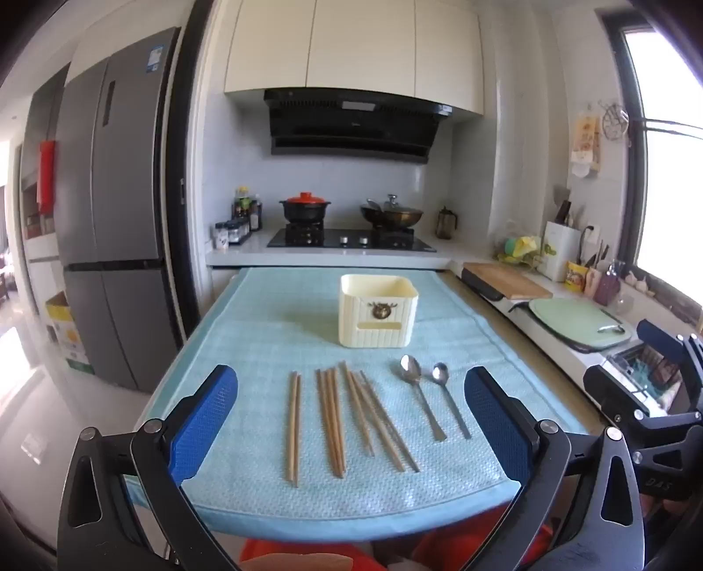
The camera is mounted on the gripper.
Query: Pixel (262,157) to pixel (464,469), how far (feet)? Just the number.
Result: 5.3
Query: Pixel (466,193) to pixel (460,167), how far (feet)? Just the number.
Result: 0.6
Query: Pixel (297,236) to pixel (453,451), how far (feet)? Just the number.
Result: 3.6
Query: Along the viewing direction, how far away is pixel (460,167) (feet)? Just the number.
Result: 4.5
